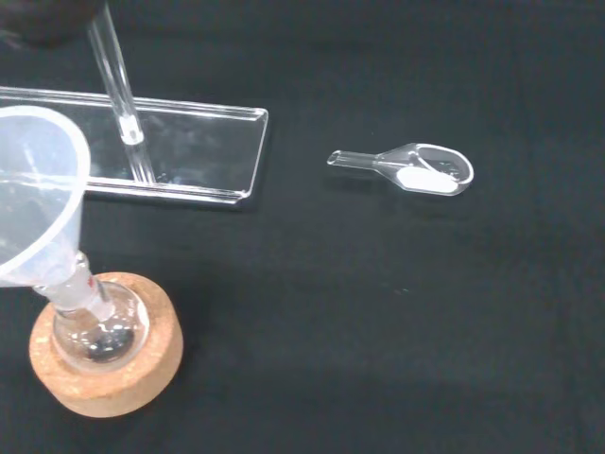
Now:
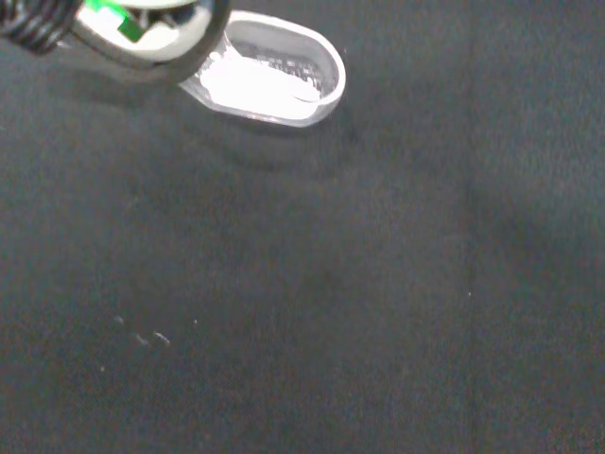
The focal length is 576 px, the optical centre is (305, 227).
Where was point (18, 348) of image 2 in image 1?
[342, 297]
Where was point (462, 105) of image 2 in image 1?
[533, 182]
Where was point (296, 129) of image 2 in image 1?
[449, 196]
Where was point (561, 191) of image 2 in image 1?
[592, 221]
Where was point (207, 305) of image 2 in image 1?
[423, 277]
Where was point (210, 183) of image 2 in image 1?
[411, 224]
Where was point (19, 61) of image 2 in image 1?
[305, 173]
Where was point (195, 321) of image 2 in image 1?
[419, 284]
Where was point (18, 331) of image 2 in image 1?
[340, 290]
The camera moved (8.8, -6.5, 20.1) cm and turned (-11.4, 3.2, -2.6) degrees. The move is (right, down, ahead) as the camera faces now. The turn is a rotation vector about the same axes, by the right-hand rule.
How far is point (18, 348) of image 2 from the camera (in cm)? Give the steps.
In image 1: (342, 297)
Lens distortion: small
Corrected for the turn = (342, 297) rotated by (11.4, -3.2, 2.6) degrees = (309, 183)
Disparity in x = 309 − 18 = 291 px
Pixels from centre = 309 − 305 = 4 px
Depth = (focal length × move right − pixels from centre × move ahead) ÷ disparity = (576 × 8.8 − 4 × 20.1) ÷ 291 = (5068.8 − 80.4) ÷ 291 = 4988.4 ÷ 291 = 17.1 cm
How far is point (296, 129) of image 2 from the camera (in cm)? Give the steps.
In image 1: (449, 196)
Lens distortion: small
Corrected for the turn = (449, 196) rotated by (11.4, -3.2, 2.6) degrees = (423, 85)
Disparity in x = 423 − 296 = 127 px
Pixels from centre = 423 − 305 = 118 px
Depth = (focal length × move right − pixels from centre × move ahead) ÷ disparity = (576 × 8.8 − 118 × 20.1) ÷ 127 = (5068.8 − 2371.8) ÷ 127 = 2697 ÷ 127 = 21.2 cm
